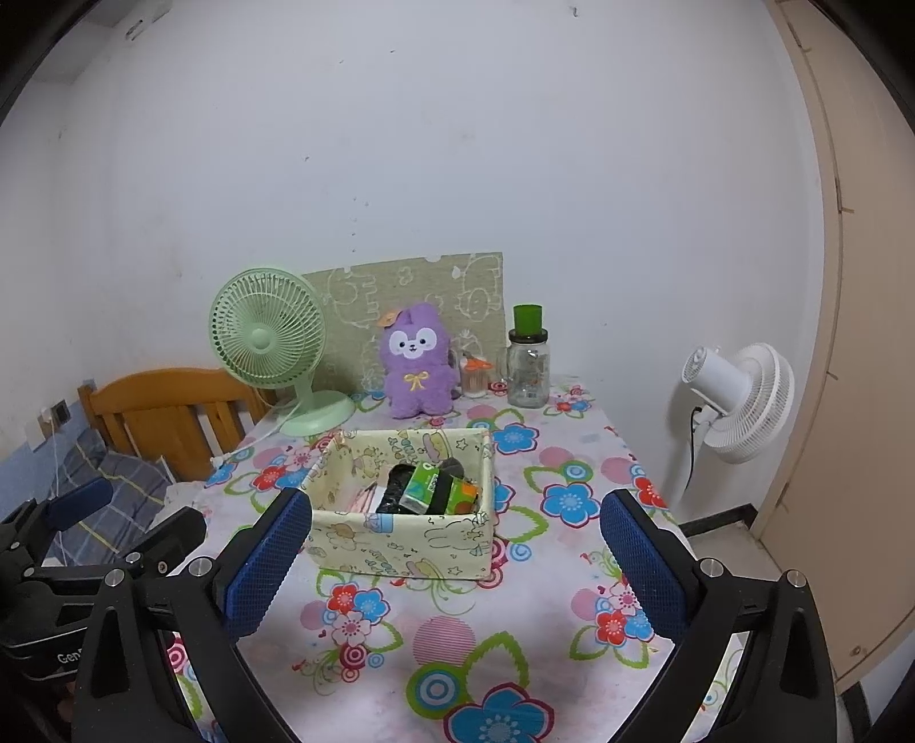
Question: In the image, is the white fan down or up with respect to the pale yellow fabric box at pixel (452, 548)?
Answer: Up

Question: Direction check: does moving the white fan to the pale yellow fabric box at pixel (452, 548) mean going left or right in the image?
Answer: Left

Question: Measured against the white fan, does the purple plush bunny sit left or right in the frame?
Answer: Left

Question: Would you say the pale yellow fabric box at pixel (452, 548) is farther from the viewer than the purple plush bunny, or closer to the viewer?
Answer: Closer

